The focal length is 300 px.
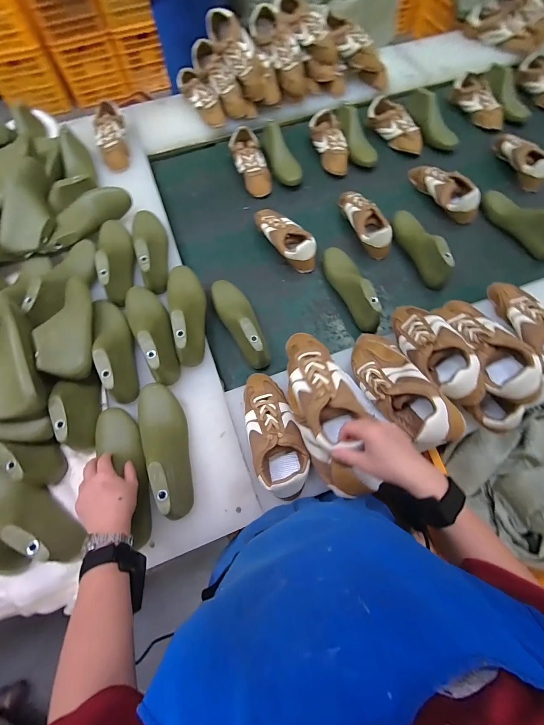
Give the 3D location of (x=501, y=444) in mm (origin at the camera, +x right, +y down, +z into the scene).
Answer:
(487, 174, 640)

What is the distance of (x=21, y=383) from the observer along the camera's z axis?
0.502 m

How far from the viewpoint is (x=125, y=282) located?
717 mm

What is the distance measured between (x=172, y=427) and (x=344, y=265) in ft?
1.712

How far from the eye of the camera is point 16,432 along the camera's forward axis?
0.507 meters

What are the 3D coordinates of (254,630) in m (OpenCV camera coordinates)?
(-0.011, 0.173, 0.194)

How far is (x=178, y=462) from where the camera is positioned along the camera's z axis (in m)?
0.525

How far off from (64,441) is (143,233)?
51.2cm

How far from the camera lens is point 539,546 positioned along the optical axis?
0.587 meters

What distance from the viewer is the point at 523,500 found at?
59.2cm

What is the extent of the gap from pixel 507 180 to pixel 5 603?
1568 mm

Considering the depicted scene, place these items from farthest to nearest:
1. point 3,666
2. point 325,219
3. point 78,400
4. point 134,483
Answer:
point 3,666, point 325,219, point 78,400, point 134,483

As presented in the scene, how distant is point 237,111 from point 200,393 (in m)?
0.927

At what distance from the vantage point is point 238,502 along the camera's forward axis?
1.766 feet

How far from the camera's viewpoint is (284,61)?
910mm

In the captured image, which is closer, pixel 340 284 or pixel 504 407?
pixel 504 407

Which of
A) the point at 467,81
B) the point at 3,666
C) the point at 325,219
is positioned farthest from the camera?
the point at 3,666

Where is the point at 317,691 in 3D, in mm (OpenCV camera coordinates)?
(25, 176, 161)

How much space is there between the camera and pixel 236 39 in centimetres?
89.2

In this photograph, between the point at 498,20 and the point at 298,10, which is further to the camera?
the point at 498,20

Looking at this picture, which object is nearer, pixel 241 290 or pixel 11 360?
pixel 11 360

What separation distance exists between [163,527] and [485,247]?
3.410 ft

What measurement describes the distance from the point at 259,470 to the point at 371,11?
5.289 feet
